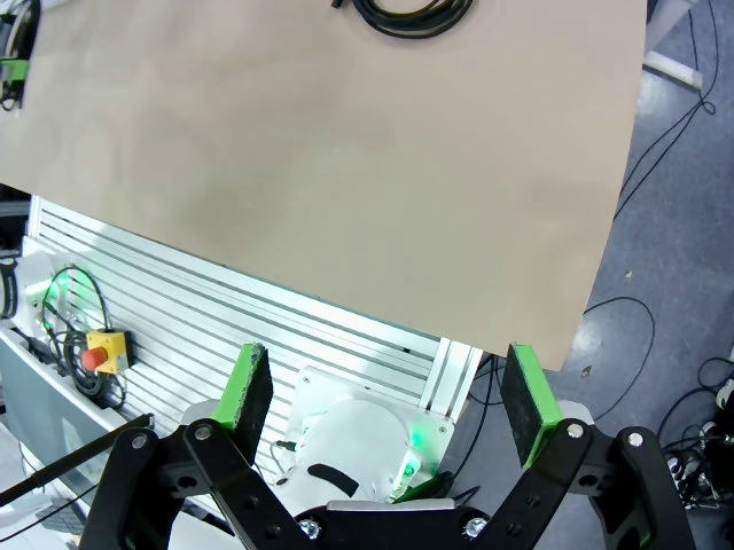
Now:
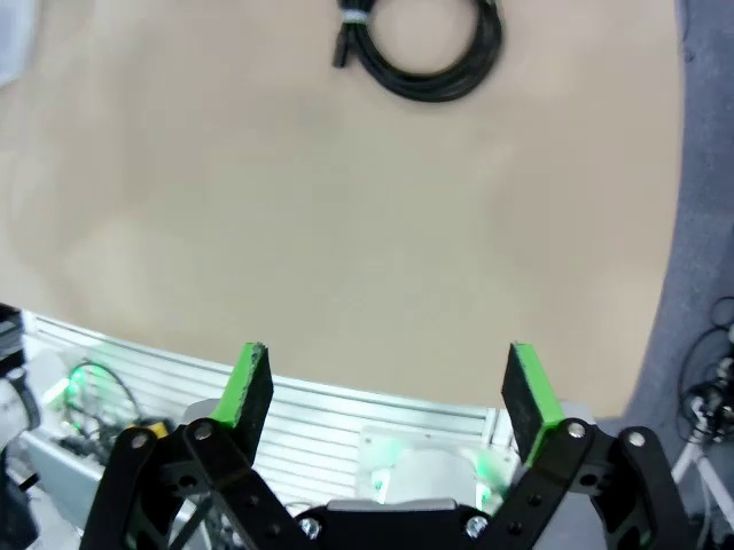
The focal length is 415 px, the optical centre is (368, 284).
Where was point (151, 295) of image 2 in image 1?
[142, 180]
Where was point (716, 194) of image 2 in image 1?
[720, 250]
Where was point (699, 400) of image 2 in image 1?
[675, 461]
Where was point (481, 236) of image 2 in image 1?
[427, 151]
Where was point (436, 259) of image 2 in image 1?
[384, 167]
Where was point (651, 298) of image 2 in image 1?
[596, 242]
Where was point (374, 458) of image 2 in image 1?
[309, 401]
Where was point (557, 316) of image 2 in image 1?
[494, 240]
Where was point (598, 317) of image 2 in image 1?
[536, 250]
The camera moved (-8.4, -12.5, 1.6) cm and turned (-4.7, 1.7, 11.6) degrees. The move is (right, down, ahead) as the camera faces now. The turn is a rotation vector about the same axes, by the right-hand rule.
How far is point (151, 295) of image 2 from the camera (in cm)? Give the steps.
In image 1: (142, 180)
Lens distortion: too large to triangulate
Depth by eye ~ 44.4 cm
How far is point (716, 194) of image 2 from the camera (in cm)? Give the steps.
In image 1: (720, 250)
Lens distortion: too large to triangulate
Depth by eye ~ 100.7 cm
